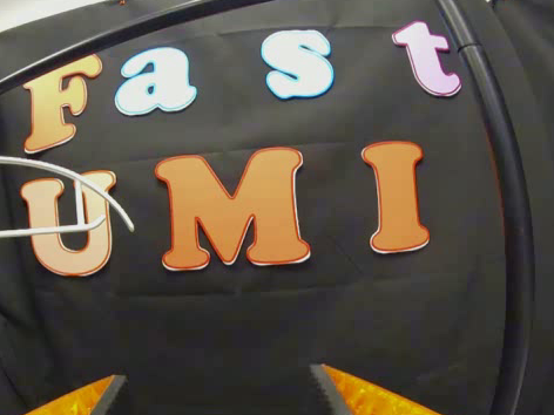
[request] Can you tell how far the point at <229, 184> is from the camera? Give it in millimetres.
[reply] 929 mm.
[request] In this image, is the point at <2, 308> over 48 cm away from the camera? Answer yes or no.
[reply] Yes.
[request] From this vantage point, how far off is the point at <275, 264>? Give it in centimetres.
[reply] 91.4 cm.
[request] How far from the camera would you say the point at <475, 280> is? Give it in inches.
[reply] 36.5 in.
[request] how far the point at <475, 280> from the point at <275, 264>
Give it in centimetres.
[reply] 56.7 cm.
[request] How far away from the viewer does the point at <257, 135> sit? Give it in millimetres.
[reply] 948 mm.
